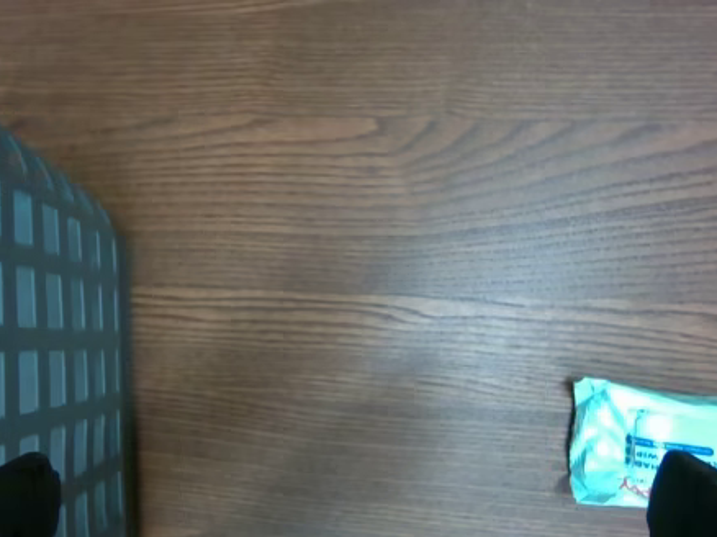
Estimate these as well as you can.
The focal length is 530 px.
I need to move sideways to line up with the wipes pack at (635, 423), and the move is 176 mm right.
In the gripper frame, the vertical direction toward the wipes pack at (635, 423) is down.
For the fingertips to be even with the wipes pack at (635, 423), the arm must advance 177 mm.
